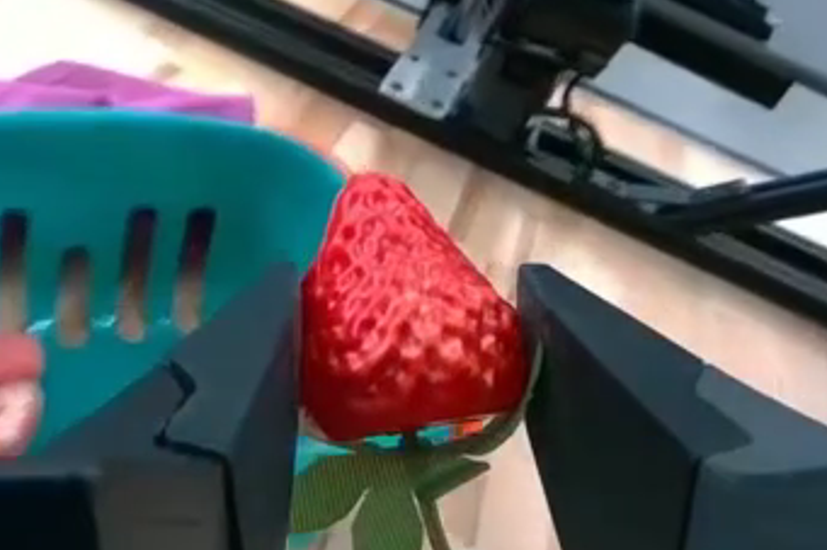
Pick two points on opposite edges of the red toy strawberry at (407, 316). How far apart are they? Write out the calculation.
True span ≈ 3.5 cm
Opposite edges: (386, 178), (424, 427)
Span in the image = √((424 − 386)² + (427 − 178)²) = 252 px
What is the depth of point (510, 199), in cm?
55.0
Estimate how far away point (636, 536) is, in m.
0.069
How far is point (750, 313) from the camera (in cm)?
54.1
